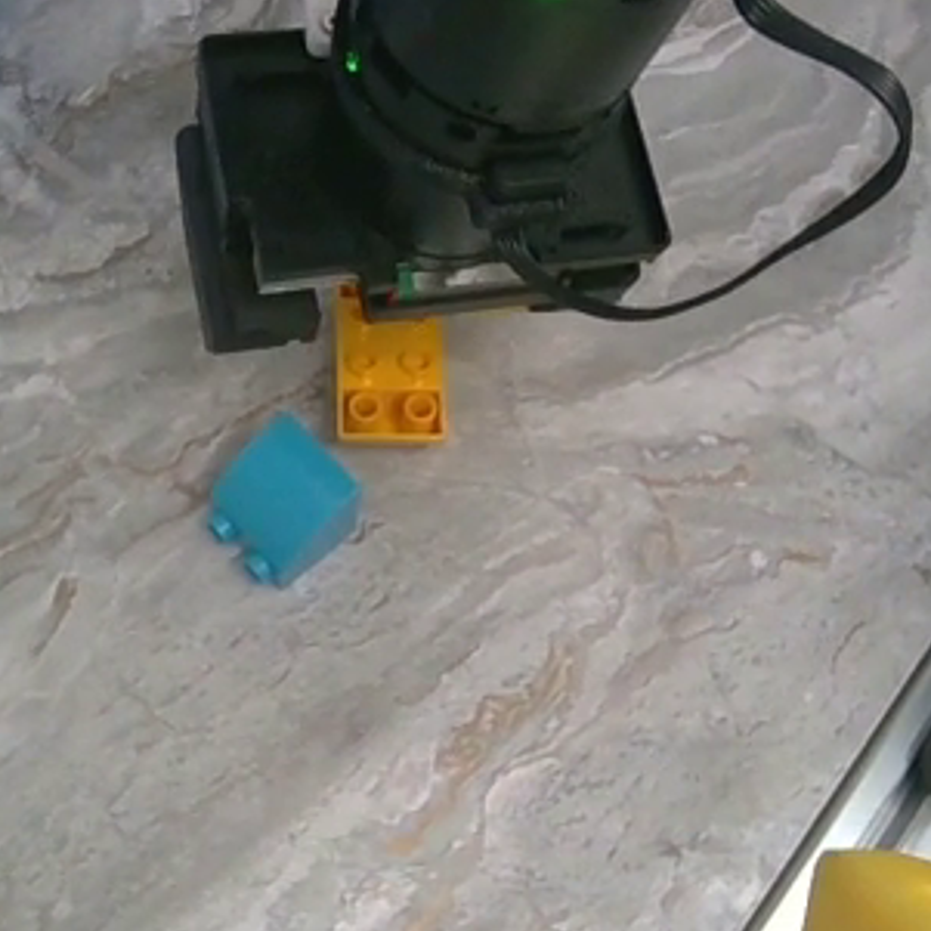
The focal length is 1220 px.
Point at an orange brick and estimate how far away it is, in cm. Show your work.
Position in the image: (391, 369)
Endpoints: (335, 366), (443, 366)
Apparent size = 443 - 335 = 108 px
Real size ≈ 3.2 cm
Distance = focal length * real size / apparent size = 1220 * 3.2 / 108 = 36.1 cm
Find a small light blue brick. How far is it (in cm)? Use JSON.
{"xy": [286, 496], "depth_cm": 33.3}
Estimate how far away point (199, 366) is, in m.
0.378
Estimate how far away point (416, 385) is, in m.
0.359
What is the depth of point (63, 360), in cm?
37.5
